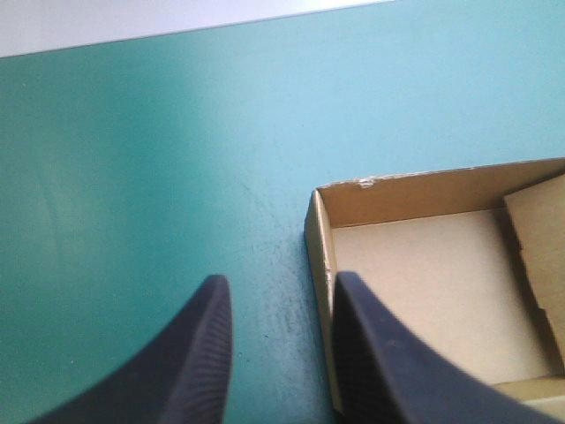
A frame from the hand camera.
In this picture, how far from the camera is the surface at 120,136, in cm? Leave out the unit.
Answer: 54.0
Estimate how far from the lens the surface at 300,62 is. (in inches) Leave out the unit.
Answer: 23.3
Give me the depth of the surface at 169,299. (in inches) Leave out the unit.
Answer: 18.0
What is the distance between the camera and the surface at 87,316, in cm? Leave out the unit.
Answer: 45.0
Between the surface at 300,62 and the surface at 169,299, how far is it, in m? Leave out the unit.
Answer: 0.349
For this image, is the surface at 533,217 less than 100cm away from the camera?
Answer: yes
